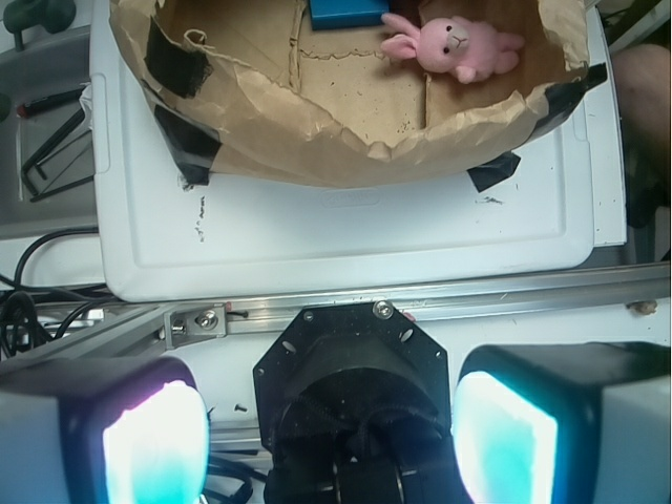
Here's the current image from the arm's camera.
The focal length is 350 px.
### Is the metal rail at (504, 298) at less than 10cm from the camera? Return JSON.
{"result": false}

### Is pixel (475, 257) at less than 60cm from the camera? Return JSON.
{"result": true}

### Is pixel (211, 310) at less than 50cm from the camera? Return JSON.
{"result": true}

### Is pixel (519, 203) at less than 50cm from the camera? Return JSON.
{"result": true}

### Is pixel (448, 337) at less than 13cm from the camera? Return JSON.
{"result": false}

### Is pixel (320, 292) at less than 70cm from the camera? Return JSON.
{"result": true}

